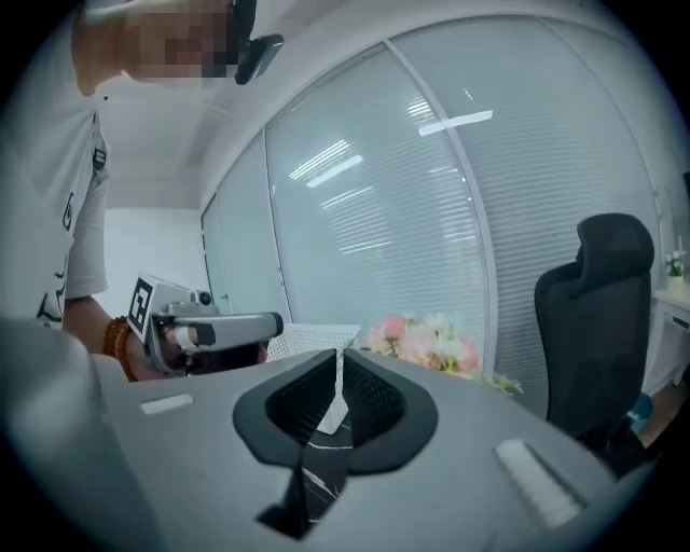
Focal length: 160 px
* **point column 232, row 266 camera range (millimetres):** 1535
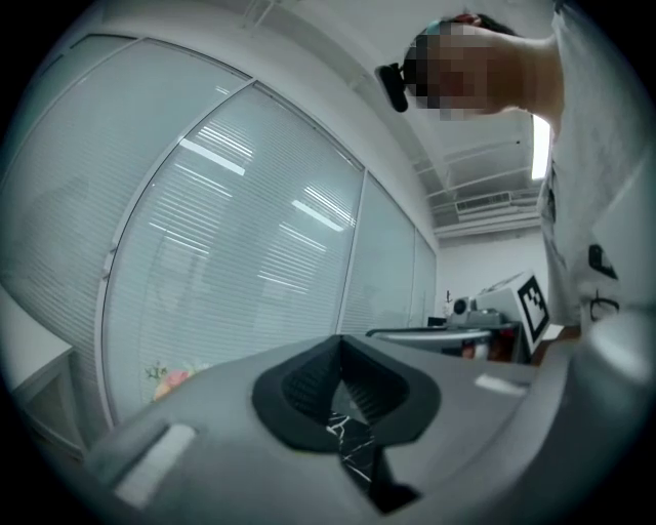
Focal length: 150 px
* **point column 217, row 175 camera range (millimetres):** 538
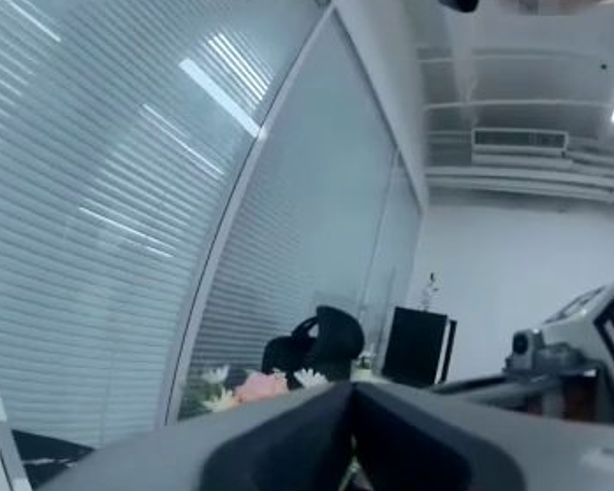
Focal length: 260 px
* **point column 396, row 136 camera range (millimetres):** 1740
